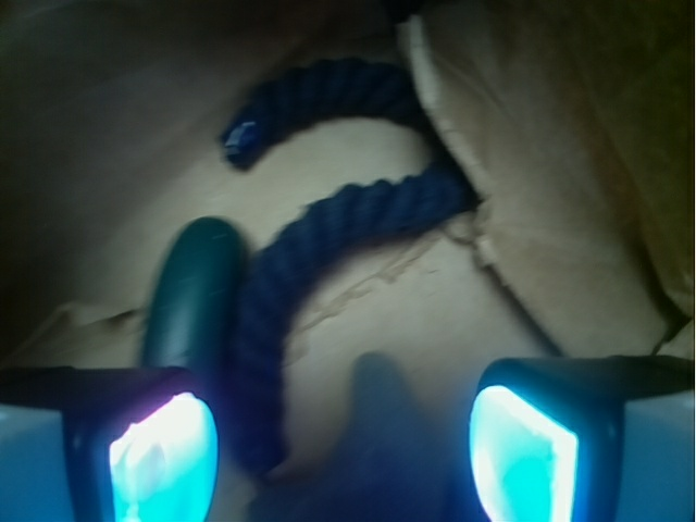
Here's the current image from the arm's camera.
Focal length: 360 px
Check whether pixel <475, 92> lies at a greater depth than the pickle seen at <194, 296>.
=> yes
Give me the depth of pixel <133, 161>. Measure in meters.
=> Roughly 0.117 meters.
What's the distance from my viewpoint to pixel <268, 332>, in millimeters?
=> Roughly 106 millimeters from the viewpoint.
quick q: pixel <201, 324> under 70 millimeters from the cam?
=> no
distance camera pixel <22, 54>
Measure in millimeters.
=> Roughly 78 millimeters from the viewpoint.
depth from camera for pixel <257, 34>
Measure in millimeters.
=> Its depth is about 119 millimeters.
